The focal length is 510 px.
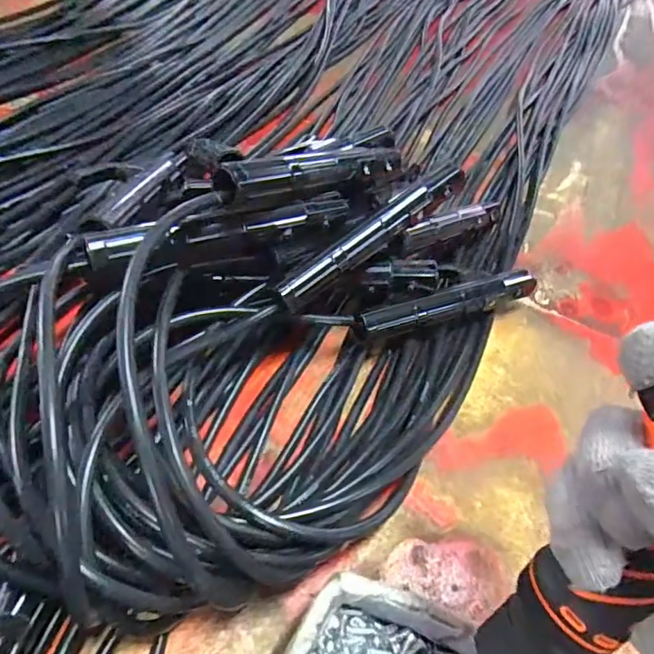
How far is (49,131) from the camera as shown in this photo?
0.635 meters

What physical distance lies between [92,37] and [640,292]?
0.868 metres

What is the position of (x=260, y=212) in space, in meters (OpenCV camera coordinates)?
(-0.048, -0.082, 0.367)

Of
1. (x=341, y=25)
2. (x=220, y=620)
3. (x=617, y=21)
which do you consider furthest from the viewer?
(x=617, y=21)

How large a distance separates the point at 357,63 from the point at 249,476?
0.712m

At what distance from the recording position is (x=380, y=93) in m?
0.781

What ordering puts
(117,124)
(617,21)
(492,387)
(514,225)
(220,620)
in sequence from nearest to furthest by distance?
(220,620)
(492,387)
(514,225)
(117,124)
(617,21)

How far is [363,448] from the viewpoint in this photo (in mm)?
384

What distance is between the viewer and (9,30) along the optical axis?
802 mm

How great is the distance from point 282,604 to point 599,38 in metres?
1.143

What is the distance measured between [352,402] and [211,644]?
0.655 feet

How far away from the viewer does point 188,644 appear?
12.34 inches

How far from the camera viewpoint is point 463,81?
0.836 m

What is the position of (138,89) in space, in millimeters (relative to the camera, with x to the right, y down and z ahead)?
(-268, -337, 723)

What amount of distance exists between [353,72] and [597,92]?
0.437 metres

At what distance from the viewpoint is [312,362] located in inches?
18.15

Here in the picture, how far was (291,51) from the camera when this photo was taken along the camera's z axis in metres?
0.806

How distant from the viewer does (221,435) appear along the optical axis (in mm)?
396

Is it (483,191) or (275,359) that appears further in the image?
(483,191)

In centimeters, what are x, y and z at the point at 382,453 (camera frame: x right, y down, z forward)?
(4.1, 9.3, 37.4)

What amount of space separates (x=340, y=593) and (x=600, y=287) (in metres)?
0.454

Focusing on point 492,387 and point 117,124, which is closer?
point 492,387
